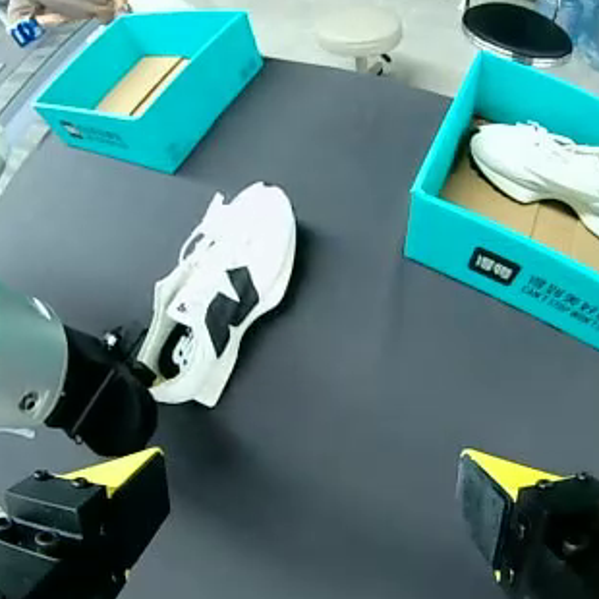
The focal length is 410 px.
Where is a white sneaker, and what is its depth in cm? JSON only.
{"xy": [230, 277], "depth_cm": 44.5}
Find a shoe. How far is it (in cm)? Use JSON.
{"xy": [530, 163], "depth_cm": 45.8}
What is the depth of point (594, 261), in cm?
47.2
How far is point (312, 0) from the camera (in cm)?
201.0
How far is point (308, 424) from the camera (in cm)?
46.8
